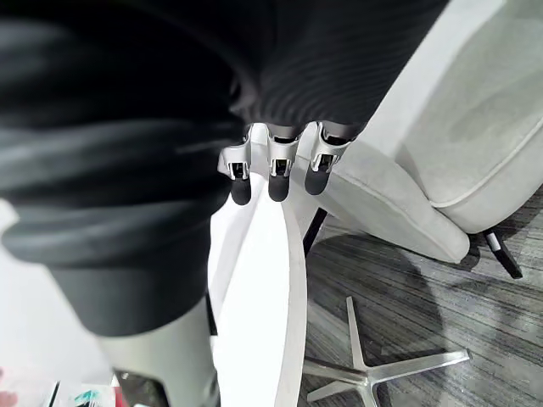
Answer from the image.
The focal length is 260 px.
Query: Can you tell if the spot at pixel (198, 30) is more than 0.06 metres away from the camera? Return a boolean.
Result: False
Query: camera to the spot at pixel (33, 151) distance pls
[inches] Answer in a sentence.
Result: From the lens, the spot at pixel (33, 151) is about 1.7 inches away.
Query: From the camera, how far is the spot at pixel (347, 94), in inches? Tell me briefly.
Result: The depth of the spot at pixel (347, 94) is 2.6 inches.
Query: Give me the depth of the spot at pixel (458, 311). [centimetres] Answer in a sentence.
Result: The distance from the camera to the spot at pixel (458, 311) is 59.7 centimetres.
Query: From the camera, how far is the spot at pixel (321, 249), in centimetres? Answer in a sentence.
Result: From the viewpoint of this photo, the spot at pixel (321, 249) is 104.3 centimetres away.
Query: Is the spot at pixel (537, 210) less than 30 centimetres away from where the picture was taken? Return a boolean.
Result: False
